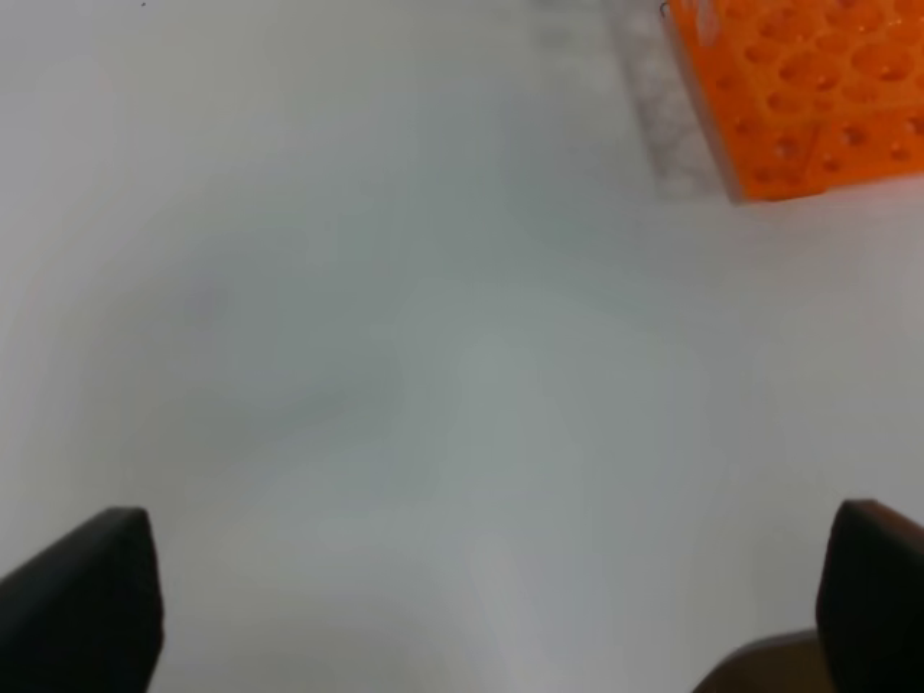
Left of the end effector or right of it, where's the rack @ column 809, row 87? I'd say right.
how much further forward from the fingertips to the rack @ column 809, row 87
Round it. The rack @ column 809, row 87: 11 in.
